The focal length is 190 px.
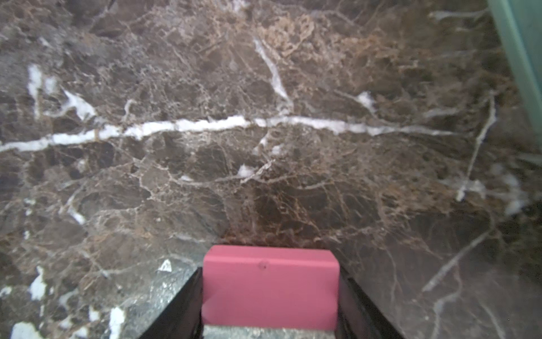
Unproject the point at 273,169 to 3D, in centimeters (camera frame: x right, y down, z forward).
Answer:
(0.2, 0.0, 9.9)

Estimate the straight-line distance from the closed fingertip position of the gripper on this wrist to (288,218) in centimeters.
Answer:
2.9

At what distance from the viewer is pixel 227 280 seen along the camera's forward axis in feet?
0.273

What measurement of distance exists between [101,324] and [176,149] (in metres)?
0.096

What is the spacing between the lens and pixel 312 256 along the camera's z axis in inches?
3.41

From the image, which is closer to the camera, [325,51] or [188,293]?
[188,293]

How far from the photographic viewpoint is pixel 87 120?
104mm

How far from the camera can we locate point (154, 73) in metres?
0.103

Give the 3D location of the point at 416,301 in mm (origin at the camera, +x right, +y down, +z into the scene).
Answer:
(76, 62, 97)

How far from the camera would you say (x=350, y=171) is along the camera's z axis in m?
0.098

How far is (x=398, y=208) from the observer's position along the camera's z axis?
0.320 feet

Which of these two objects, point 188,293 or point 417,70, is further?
point 417,70

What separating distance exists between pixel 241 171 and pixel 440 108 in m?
0.108

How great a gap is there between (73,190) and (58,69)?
6.3 centimetres

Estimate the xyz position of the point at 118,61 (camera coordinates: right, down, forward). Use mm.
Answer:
(-82, -55, 103)

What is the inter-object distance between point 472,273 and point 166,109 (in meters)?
0.177

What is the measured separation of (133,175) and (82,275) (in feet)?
0.189

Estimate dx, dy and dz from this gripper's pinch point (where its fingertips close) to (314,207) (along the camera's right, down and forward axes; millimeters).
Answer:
(23, -33, 3)

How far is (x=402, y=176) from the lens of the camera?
0.098 m

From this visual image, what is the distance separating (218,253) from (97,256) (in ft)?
0.236

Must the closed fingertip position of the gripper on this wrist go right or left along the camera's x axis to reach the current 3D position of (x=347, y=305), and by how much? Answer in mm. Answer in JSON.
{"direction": "right", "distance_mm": 31}

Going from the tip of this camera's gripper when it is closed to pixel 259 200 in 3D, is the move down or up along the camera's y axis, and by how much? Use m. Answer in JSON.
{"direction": "up", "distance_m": 0.036}

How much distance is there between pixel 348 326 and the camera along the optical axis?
78mm

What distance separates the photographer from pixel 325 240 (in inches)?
3.84
